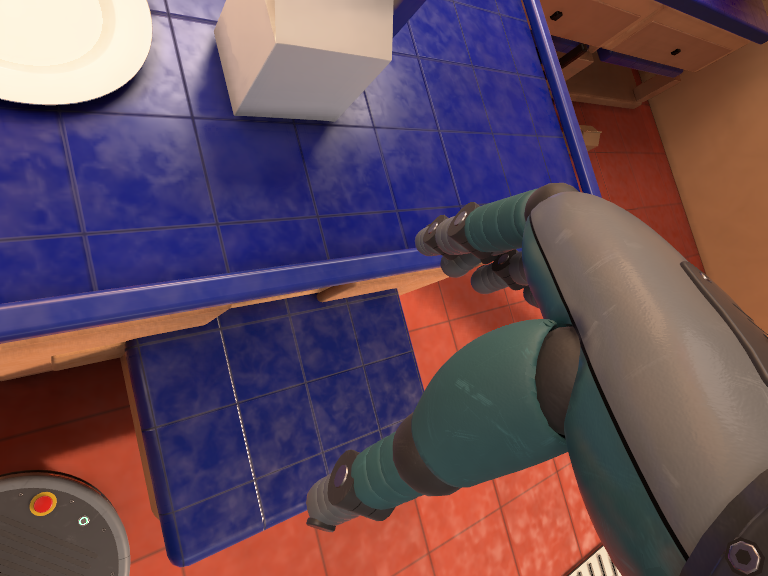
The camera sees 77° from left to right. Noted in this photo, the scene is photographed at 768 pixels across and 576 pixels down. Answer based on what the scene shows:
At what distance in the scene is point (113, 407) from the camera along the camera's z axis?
133.4 centimetres

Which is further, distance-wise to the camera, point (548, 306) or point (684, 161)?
point (684, 161)

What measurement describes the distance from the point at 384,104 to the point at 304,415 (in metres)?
0.68

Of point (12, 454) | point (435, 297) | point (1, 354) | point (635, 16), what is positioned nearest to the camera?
point (1, 354)

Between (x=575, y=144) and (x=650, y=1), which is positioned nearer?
(x=575, y=144)

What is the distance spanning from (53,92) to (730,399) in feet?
2.37

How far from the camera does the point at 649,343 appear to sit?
81 millimetres

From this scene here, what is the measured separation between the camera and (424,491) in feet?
0.40

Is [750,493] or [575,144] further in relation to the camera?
[575,144]

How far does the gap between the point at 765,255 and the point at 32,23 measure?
403.0cm

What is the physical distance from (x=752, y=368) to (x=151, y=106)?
2.426 ft

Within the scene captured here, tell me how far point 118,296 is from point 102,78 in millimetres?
287

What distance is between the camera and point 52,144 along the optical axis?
0.58 metres

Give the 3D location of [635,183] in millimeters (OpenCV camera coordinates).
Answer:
(1718, -714, 3303)

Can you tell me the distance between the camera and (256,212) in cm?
70.8

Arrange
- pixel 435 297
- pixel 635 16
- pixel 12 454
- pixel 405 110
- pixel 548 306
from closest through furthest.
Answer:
pixel 548 306
pixel 405 110
pixel 12 454
pixel 435 297
pixel 635 16

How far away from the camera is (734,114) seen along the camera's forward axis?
10.790 ft

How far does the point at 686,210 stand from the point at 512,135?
3199 mm

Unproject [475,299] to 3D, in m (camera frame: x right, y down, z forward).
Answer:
(0.417, 0.052, 2.203)

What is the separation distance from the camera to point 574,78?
9.863 feet

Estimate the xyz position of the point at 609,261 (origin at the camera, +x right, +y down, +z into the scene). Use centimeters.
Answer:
(4.6, -0.5, 9.9)

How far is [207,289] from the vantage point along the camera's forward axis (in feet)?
2.01

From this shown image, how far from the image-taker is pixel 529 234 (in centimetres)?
12.4
